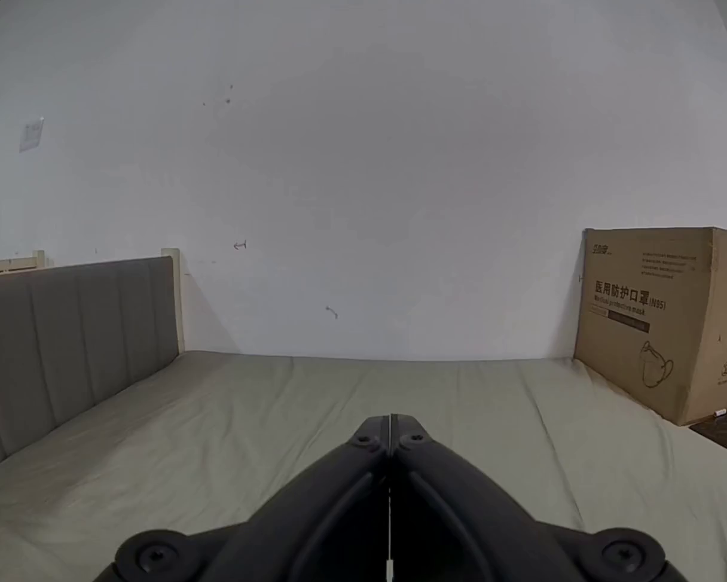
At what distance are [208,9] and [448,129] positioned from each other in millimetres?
1163

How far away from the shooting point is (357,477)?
73 mm

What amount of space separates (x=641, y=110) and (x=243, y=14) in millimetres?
1730

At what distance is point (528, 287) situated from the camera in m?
1.13

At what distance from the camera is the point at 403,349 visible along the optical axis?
3.856 feet

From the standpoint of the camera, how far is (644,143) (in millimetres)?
1008

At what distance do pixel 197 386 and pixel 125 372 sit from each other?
23.0cm

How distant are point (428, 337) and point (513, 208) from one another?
1.799 feet

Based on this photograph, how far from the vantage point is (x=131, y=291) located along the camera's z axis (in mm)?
875

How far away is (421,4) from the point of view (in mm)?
990

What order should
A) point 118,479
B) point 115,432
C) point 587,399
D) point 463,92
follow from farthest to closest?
1. point 463,92
2. point 587,399
3. point 115,432
4. point 118,479

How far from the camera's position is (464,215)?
3.620 feet

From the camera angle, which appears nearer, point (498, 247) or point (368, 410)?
point (368, 410)

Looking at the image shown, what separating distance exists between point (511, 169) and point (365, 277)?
2.110 feet

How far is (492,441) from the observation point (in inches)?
25.04

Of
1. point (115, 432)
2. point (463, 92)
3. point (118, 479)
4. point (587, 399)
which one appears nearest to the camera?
point (118, 479)

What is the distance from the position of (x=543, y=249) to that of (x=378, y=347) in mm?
691

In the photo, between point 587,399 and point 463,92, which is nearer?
point 587,399

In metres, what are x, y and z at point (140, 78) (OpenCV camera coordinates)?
(-0.986, -0.899, 1.076)

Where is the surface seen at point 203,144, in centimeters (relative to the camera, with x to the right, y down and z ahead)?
(-60.5, -53.8, 110.8)

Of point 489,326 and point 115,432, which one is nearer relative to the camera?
point 115,432

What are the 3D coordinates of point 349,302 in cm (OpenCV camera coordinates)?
(-4.8, 4.1, 116.2)

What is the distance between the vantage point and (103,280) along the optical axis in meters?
0.75
